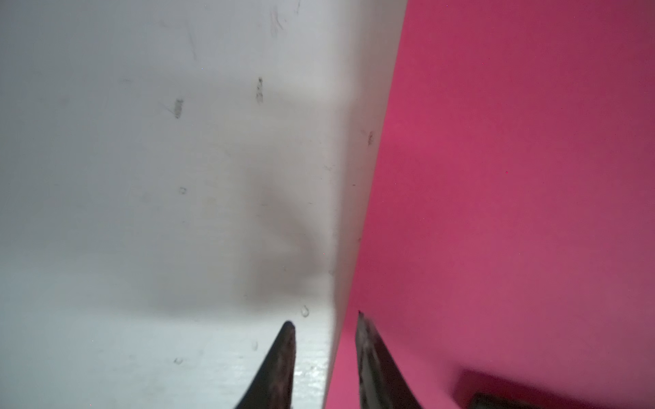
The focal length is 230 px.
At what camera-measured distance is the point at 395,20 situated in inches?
4.60

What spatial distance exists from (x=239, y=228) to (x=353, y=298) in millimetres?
66

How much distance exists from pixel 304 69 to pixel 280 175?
5.0 centimetres

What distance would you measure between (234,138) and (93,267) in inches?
3.26

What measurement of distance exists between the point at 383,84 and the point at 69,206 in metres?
0.155

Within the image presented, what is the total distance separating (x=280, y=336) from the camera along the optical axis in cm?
8.1

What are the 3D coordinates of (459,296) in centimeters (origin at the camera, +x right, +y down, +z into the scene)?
(6.6, 4.5, 11.5)

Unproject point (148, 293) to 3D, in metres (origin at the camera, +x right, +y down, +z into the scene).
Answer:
(-0.082, 0.040, 0.106)

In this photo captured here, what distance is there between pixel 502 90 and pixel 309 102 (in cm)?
9.1

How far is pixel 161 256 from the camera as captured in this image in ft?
0.349

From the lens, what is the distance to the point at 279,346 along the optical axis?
77 millimetres

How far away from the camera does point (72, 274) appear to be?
0.334 ft

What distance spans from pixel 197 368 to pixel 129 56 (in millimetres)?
139

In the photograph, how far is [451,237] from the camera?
0.372 feet

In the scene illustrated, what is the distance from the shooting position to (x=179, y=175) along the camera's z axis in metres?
0.107

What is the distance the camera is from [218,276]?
0.361 ft

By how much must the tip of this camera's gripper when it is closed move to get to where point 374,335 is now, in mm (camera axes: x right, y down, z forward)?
(17, -5, -13)

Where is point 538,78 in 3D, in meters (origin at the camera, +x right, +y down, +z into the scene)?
(0.098, -0.052, 0.105)

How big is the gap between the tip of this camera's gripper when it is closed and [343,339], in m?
0.029

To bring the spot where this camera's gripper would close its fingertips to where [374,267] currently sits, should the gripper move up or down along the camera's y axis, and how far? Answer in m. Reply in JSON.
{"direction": "up", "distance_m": 0.018}

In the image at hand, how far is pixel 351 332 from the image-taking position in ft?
0.387

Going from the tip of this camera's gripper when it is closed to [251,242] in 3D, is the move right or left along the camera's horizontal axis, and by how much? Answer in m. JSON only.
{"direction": "left", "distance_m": 0.036}
